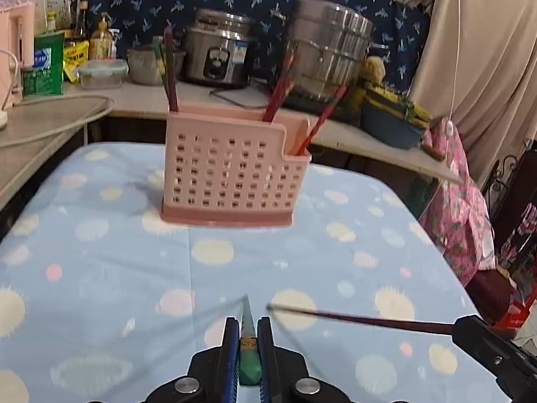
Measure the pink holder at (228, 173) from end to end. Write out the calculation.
Actual size ≈ 15.8 cm
Opposite edges: (233, 226), (241, 108)
Apparent size = √((241 - 233)² + (226 - 108)²) = 118 px
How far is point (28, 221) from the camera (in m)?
0.336
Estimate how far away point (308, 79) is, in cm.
80.8
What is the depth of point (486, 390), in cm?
26.3
